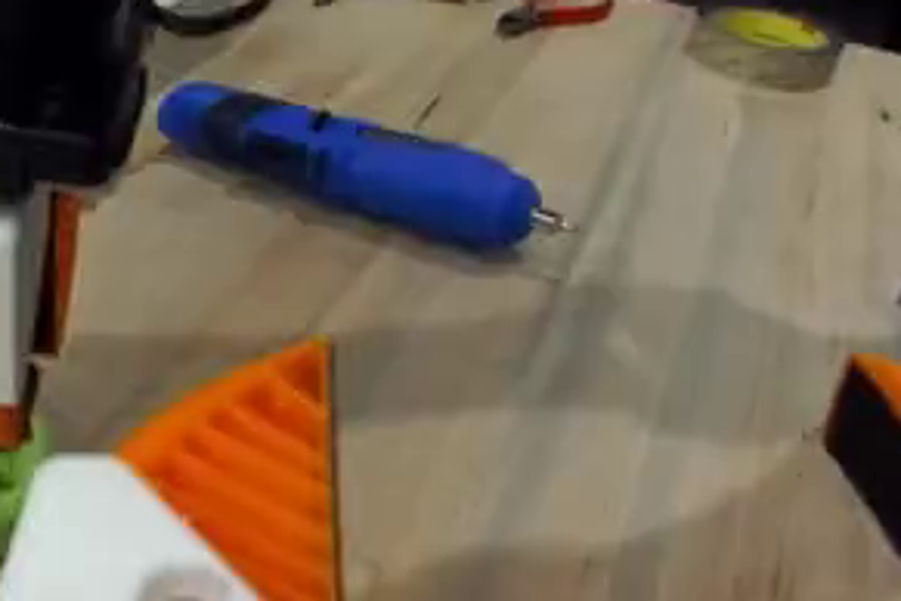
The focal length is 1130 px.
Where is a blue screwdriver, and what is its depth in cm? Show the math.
Position in the image: (410, 181)
Edges: (353, 208), (374, 127)
Span in the image = sqrt((374 - 353)^2 + (208 - 127)^2) = 84 px
True span: about 4.1 cm
Distance = focal length * true span / span in the image = 1130 * 4.1 / 84 = 55.2 cm
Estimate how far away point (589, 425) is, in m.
0.452
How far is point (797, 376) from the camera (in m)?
0.498
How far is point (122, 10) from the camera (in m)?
0.284
